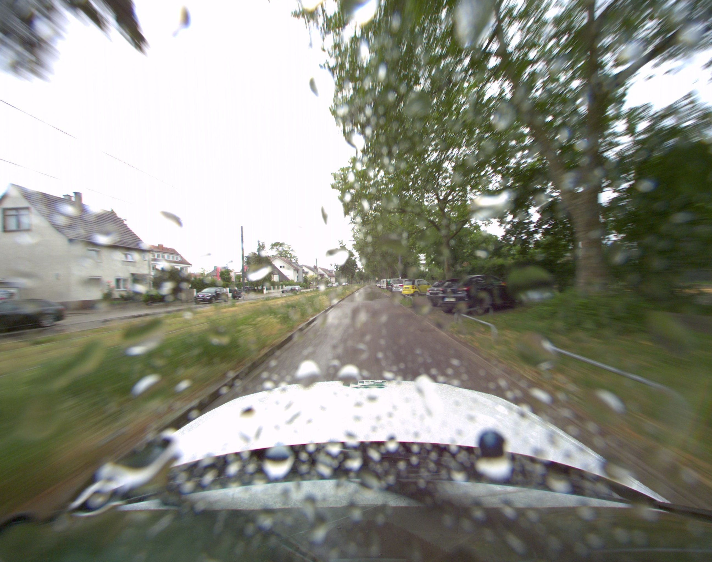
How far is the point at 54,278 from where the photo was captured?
22.7 meters

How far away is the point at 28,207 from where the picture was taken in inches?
897

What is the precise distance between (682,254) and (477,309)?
6.22 meters

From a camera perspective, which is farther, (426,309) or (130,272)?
(130,272)

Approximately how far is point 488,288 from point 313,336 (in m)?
7.18

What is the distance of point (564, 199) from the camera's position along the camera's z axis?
7103 millimetres

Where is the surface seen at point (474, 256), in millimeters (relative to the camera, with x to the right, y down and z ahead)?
(11003, -2143, 25885)

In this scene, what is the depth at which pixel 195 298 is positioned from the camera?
2636 centimetres

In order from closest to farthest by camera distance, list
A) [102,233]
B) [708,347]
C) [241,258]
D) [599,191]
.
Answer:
1. [708,347]
2. [599,191]
3. [102,233]
4. [241,258]

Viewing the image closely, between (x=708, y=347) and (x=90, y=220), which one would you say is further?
(x=90, y=220)

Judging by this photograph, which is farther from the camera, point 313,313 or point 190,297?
point 190,297

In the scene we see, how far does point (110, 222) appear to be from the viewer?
1158 inches

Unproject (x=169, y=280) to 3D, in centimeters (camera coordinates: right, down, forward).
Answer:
(-1936, 12, 2695)

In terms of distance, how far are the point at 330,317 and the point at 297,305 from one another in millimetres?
2045

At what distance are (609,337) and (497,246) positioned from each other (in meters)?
9.67

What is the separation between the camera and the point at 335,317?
445 inches

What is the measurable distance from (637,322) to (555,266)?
8687 millimetres

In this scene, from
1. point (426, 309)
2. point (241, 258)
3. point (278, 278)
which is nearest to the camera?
point (426, 309)

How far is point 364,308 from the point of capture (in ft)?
47.5

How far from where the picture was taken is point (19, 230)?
22857mm

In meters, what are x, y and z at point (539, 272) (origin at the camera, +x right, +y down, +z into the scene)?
(9.46, -0.37, 14.10)

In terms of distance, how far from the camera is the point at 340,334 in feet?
25.0

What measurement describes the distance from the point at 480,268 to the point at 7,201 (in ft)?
132
